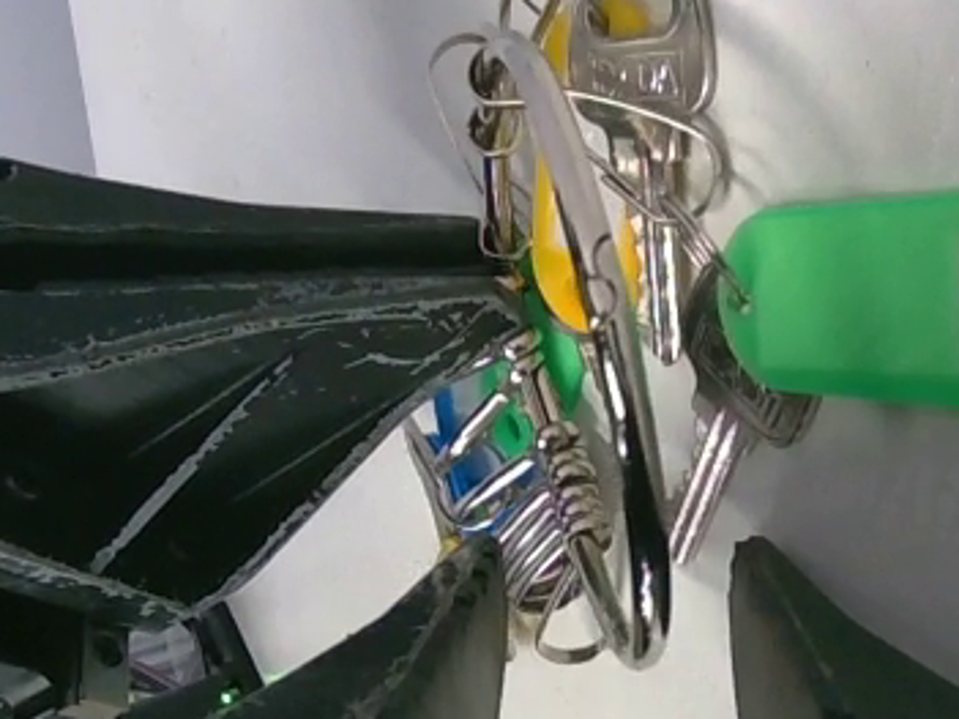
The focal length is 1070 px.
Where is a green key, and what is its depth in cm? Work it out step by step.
Location: (938, 299)
Edges: (900, 195), (900, 400)
Apparent span = 400 - 195 = 205 px
Real span ≈ 2.2 cm
Depth = focal length × real span / apparent span = 1070 × 2.2 / 205 = 11.5 cm
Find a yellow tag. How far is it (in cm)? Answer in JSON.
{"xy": [621, 12], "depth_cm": 14.7}
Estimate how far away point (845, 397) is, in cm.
12.9
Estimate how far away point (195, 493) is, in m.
0.17
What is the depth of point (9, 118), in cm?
61.3
